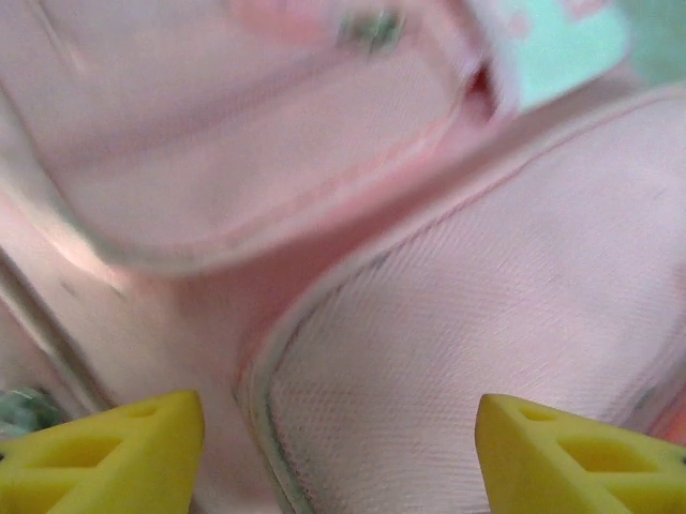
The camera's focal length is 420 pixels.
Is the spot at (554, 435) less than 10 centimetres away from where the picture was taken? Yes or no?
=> Yes
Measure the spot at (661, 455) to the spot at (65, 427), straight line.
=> roughly 9.9 centimetres
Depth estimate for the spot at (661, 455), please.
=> Estimated at 6.5 centimetres.
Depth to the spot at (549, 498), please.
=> That's 6.4 centimetres.
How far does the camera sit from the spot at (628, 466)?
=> Close to 6.7 centimetres.
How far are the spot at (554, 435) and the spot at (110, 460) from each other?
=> I'd say 7.2 centimetres.
